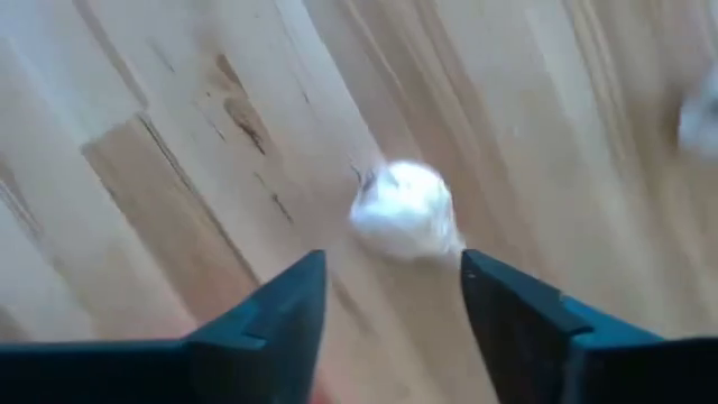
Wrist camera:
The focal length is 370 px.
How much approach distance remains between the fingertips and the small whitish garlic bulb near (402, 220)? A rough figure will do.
0.04 meters
